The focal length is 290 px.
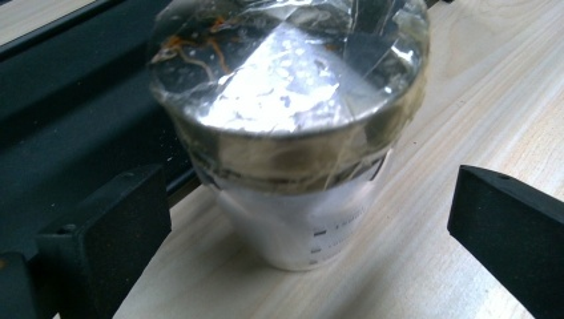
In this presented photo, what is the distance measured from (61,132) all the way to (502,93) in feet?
1.166

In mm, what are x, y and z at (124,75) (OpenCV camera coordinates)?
(-138, -74, 251)

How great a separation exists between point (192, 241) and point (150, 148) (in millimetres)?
74

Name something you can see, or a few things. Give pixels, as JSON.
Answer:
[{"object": "white cup", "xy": [299, 219]}]

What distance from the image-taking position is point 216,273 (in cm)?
18.2

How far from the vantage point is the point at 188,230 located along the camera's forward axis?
0.196 metres

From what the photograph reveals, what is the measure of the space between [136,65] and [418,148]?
9.72 inches

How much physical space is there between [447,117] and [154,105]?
233mm

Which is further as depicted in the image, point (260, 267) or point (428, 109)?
point (428, 109)

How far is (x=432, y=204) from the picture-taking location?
193mm

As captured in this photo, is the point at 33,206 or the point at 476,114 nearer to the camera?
the point at 33,206

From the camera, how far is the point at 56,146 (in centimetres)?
21.7

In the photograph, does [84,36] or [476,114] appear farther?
[84,36]

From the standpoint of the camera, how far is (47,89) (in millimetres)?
248

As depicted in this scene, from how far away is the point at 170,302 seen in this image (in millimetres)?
176

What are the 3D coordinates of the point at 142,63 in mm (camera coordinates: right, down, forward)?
(-125, -87, 257)

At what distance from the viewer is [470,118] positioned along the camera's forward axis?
22.6 centimetres

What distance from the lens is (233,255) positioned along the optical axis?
186 mm
